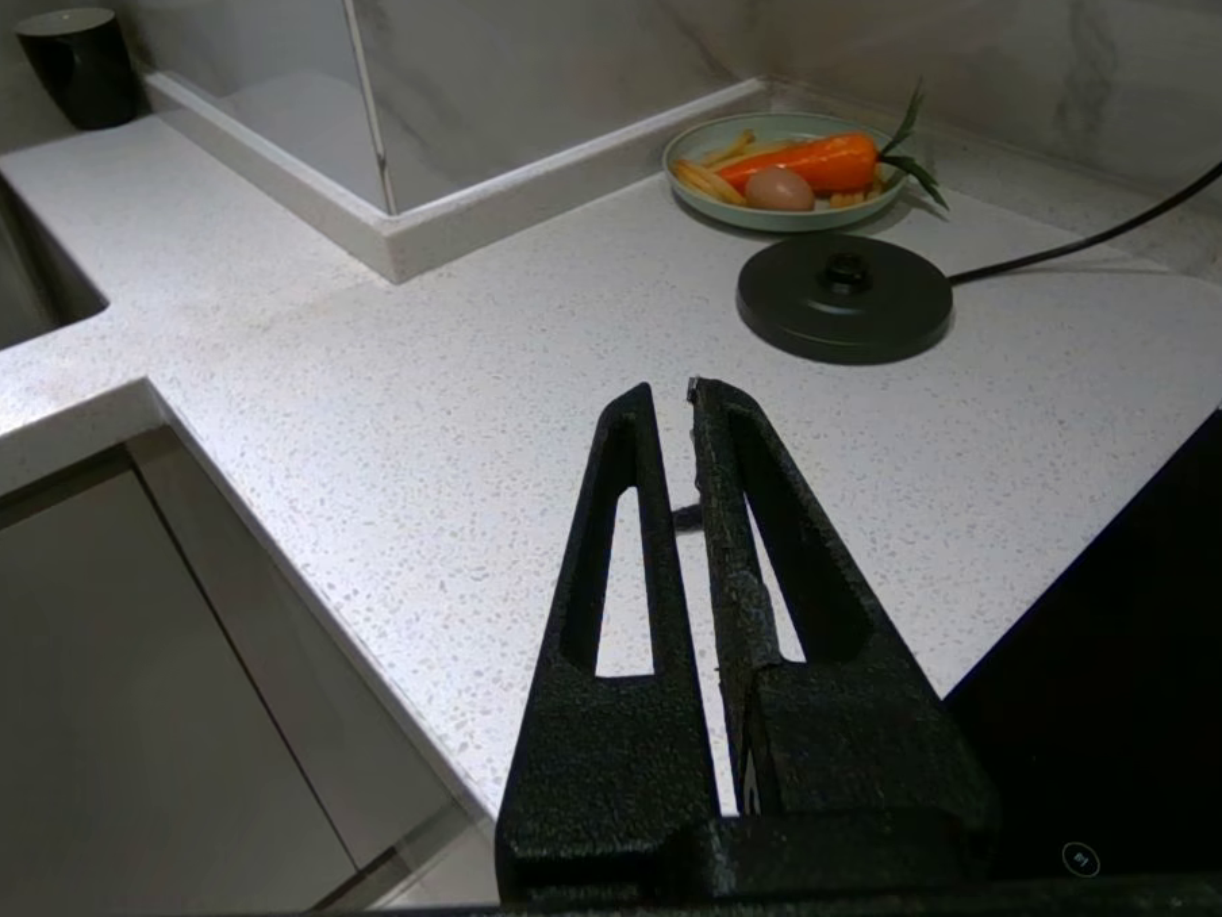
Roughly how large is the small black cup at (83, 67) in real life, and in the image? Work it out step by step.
Real span ~ 8.2 cm
Endpoints: (43, 83), (127, 51)
Span in pixels = sqrt((127 - 43)**2 + (83 - 51)**2) = 90 px
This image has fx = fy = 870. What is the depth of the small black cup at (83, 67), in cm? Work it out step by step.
Depth = focal length * real span / span in pixels = 870 * 8.2 / 90 = 79.3 cm
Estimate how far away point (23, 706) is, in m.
0.604
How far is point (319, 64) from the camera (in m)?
0.567
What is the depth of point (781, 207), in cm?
62.5
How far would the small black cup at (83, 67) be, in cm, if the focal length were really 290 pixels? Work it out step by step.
Depth = focal length * real span / span in pixels = 290 * 8.2 / 90 = 26.4 cm
